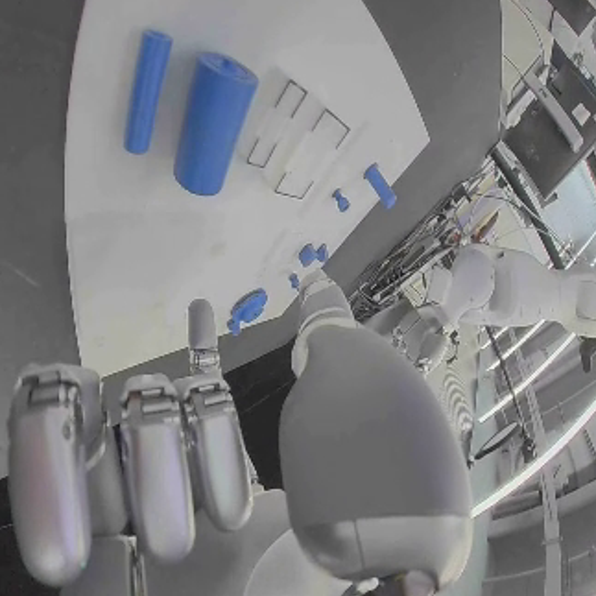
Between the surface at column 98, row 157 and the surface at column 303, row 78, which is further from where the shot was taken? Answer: surface at column 303, row 78
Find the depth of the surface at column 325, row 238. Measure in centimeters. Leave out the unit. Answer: 37.2
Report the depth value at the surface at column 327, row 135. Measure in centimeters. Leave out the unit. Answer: 19.1
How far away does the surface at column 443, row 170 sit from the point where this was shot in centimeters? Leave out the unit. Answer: 46.9
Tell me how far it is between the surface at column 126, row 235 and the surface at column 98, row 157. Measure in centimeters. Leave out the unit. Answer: 5.9
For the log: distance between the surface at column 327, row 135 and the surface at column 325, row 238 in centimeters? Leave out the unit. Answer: 18.5
